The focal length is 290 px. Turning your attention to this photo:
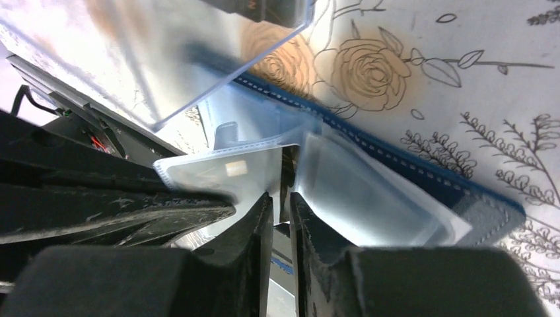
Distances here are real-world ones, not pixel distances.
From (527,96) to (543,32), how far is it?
15 millimetres

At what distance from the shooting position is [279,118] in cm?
12.7

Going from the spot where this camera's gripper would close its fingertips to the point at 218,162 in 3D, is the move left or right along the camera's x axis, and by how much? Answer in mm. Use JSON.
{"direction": "left", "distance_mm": 26}

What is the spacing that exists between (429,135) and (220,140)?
86 mm

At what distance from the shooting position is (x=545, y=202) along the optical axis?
85mm

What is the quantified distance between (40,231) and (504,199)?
0.490ft

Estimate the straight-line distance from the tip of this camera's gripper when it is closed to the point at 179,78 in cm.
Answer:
9.8

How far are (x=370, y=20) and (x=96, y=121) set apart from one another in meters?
0.406

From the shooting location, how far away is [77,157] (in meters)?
0.109

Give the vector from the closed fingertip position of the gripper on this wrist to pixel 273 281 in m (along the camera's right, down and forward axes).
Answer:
(-0.010, 0.117, 0.174)

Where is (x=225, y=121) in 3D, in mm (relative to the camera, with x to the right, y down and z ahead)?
(-32, -23, 159)

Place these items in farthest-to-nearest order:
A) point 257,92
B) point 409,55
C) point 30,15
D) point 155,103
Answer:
1. point 30,15
2. point 155,103
3. point 257,92
4. point 409,55

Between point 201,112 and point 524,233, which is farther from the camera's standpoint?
point 201,112

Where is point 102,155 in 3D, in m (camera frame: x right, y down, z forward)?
(-0.073, -0.003, 0.115)

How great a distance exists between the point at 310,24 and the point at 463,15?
0.151 ft

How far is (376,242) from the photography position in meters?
0.126

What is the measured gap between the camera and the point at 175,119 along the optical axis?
0.220 meters

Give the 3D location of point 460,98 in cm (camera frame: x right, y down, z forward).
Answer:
(5.1, -1.8, 8.1)

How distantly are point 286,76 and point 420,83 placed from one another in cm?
5.3

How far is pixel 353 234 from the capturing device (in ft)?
0.436

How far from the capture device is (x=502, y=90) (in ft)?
0.242

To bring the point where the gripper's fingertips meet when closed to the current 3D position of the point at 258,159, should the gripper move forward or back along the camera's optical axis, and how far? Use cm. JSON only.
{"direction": "back", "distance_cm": 2.4}

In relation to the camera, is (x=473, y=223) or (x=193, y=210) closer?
(x=473, y=223)

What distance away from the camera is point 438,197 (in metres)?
0.105

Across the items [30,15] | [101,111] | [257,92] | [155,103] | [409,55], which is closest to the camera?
[409,55]

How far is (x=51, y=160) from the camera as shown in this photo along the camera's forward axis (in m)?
0.101

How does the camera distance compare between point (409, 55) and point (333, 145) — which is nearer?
point (409, 55)
